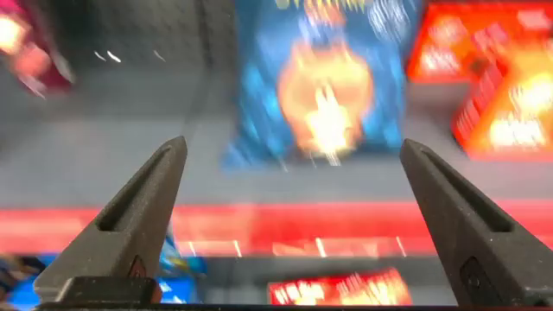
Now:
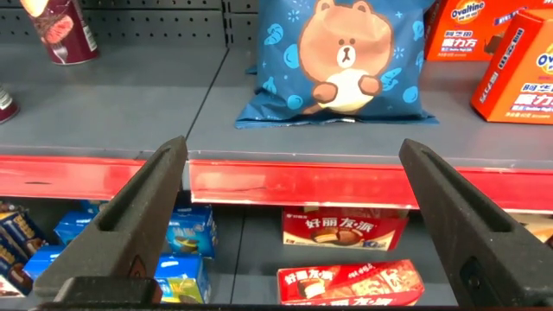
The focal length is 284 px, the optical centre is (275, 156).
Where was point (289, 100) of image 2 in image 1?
[270, 141]
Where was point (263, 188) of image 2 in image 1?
[250, 234]
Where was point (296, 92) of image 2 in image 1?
[280, 134]
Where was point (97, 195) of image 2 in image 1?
hidden
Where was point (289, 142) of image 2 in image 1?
[275, 185]
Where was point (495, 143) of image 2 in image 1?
[478, 177]
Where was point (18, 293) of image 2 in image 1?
out of view
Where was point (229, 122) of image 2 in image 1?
[213, 162]
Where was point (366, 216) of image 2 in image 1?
hidden
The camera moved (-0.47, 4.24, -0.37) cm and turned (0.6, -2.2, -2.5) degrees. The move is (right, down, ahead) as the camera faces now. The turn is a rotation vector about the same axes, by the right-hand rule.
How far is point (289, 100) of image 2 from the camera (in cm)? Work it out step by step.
In image 1: (270, 141)
Lens distortion: small
Without the rotation = (270, 141) rotated by (-0.6, 2.2, 2.5) degrees = (281, 144)
Parallax in y = 144 - 100 = 44 px
Pixels from centre = 144 - 156 = -12 px
Depth = (focal length * move down - pixels from centre * move ahead) / parallax = (284 * 4.24 - (-12) * (-0.37)) / 44 = (1204.16 - 4.44) / 44 = 1199.72 / 44 = 27.3 cm
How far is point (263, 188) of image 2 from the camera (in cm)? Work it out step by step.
In image 1: (250, 234)
Lens distortion: small
Without the rotation = (250, 234) rotated by (-0.6, 2.2, 2.5) degrees = (257, 236)
Parallax in y = 236 - 188 = 48 px
Pixels from centre = 236 - 156 = 80 px
Depth = (focal length * move down - pixels from centre * move ahead) / parallax = (284 * 4.24 - 80 * (-0.37)) / 48 = (1204.16 - (-29.6)) / 48 = 1233.76 / 48 = 25.7 cm
